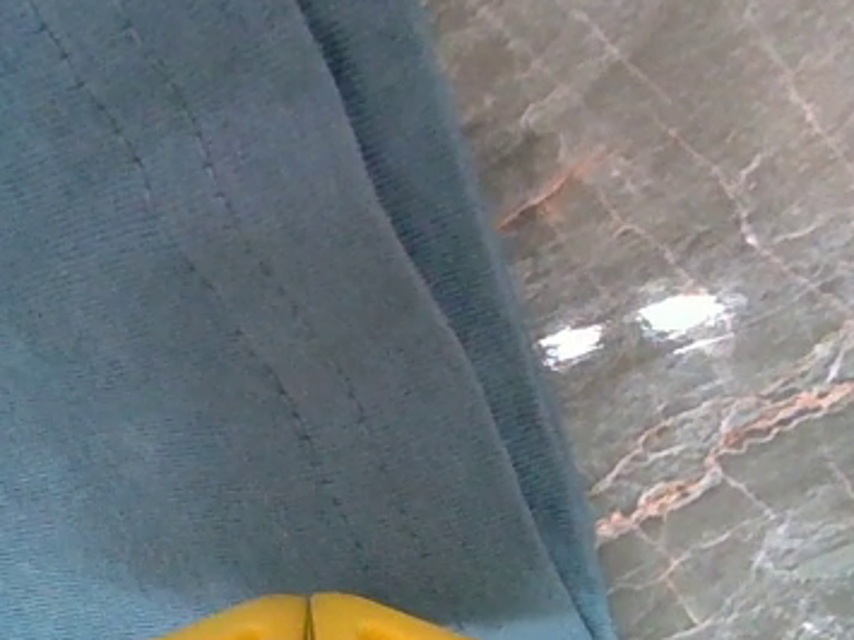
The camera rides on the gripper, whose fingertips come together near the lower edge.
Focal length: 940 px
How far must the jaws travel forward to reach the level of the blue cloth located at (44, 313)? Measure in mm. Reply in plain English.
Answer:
Along the tool axis, the blue cloth located at (44, 313) sits beyond the tool tip by 13 mm.
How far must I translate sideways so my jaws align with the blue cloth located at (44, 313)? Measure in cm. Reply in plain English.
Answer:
Lining my fingers up with the blue cloth located at (44, 313) takes a sideways move of 2.6 cm to the left.
